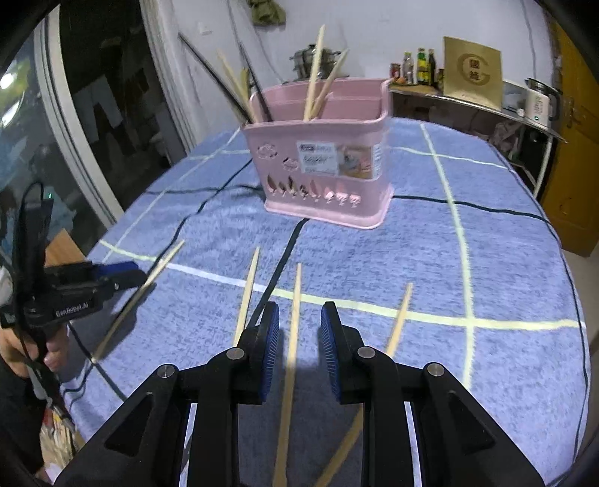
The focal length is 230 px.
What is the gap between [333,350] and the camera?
0.09 m

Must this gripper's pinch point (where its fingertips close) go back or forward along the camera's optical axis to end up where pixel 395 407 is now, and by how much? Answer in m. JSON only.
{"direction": "back", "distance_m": 0.078}

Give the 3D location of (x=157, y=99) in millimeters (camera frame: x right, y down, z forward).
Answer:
(-1710, -1851, 1958)

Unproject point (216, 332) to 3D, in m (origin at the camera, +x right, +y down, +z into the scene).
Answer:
(-0.067, 0.067, 0.175)

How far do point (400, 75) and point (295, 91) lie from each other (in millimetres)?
1311

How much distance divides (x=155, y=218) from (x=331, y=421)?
0.38 metres

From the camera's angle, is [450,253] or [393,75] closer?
[450,253]

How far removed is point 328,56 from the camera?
925 mm

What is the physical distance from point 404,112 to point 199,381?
59.16 inches

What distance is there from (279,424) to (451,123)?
1.54 meters

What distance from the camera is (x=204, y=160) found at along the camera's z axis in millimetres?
478

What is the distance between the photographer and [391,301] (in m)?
0.17

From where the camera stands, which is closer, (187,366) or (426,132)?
(187,366)

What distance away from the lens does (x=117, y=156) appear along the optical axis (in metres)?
2.28

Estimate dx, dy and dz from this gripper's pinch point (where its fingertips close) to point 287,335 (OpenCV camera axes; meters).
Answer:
(-0.009, 0.026, 0.034)

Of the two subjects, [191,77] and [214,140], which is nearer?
[214,140]

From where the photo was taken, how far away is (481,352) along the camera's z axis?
0.12 m

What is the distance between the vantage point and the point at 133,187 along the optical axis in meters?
2.54

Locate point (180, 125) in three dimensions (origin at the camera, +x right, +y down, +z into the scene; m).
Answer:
(-0.680, -0.727, 1.063)

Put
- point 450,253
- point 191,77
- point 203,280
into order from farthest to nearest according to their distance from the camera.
point 191,77 > point 203,280 > point 450,253

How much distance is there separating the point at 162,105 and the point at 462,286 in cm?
203.3

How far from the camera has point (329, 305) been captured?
0.390 feet

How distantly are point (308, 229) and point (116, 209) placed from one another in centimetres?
102.2

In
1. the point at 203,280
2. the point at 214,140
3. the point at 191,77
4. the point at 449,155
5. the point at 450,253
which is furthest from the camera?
the point at 191,77

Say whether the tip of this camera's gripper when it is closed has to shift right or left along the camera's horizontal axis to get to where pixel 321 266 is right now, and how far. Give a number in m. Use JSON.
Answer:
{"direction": "right", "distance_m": 0.020}

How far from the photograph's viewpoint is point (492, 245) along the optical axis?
172 millimetres

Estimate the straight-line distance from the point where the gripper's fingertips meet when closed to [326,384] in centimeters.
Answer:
5.4
